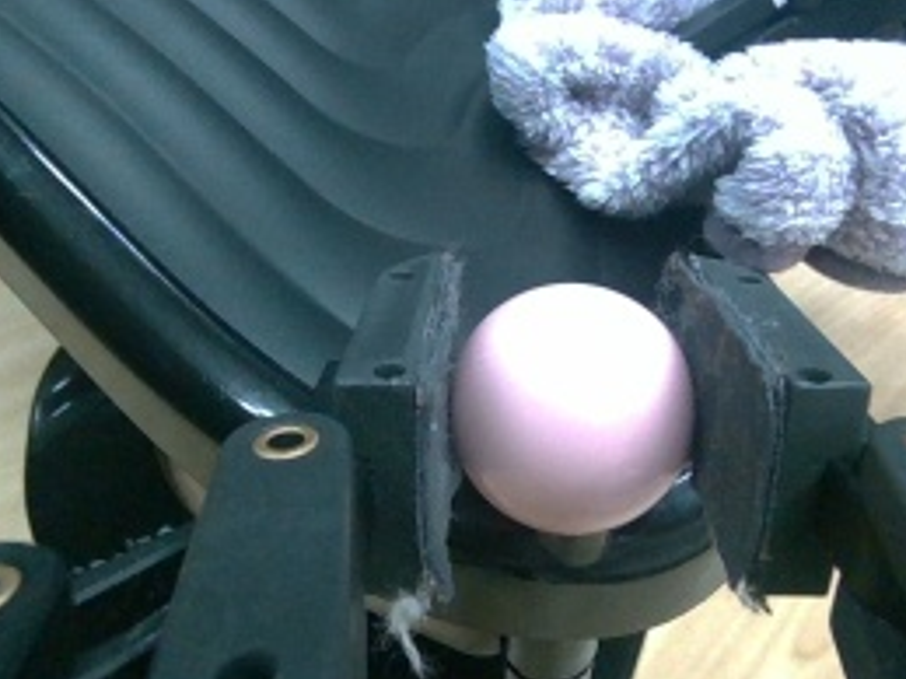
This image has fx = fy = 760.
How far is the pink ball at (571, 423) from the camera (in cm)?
9.2
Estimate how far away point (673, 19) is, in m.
0.183
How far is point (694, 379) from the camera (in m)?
0.095
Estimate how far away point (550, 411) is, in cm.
8.7
